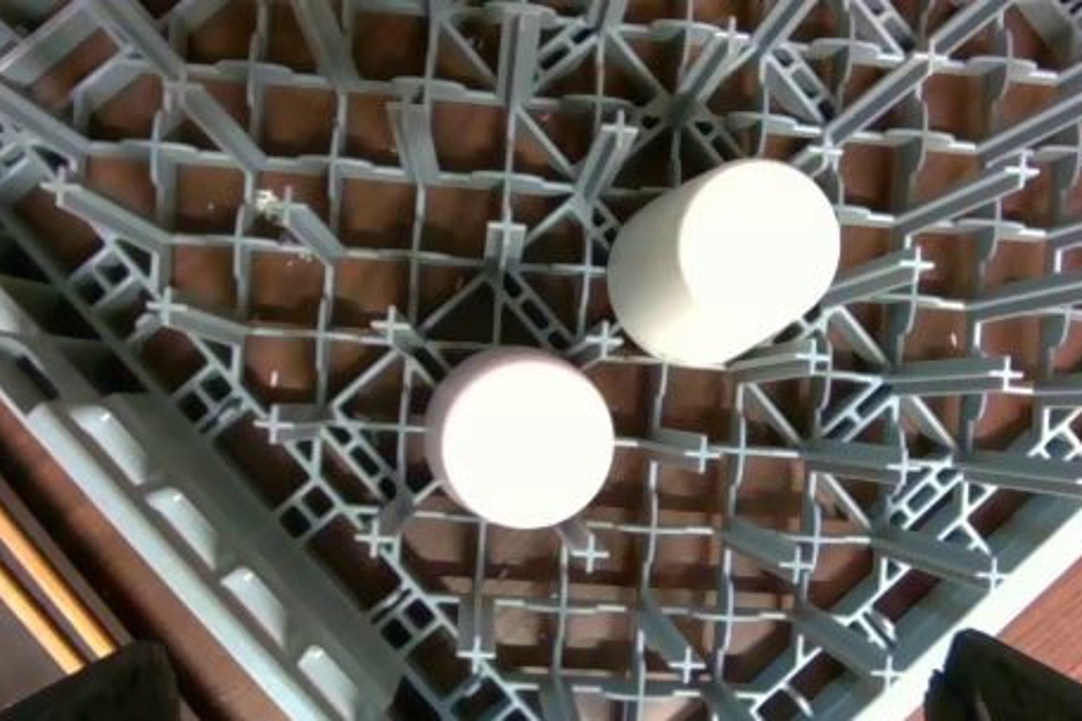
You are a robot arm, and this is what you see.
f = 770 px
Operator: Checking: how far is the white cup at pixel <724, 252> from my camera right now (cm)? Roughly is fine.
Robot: 26 centimetres.
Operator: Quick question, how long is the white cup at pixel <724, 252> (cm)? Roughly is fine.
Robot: 9 centimetres.
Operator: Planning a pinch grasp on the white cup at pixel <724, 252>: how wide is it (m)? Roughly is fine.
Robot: 0.06 metres.
